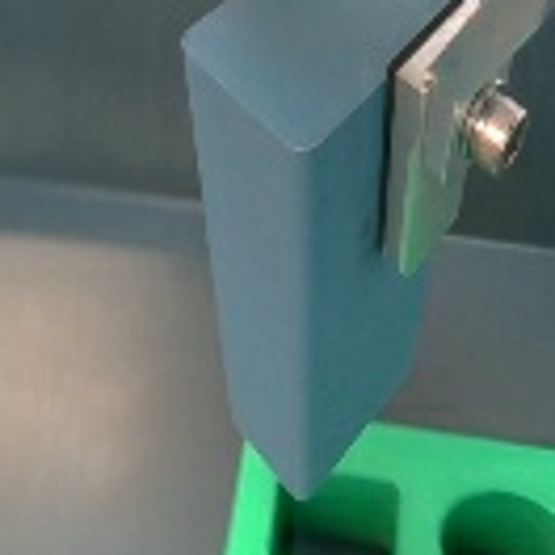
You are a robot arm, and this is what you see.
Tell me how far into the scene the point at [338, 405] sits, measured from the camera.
17.0 centimetres
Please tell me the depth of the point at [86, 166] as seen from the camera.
44.1 centimetres
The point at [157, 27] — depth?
38.1 centimetres
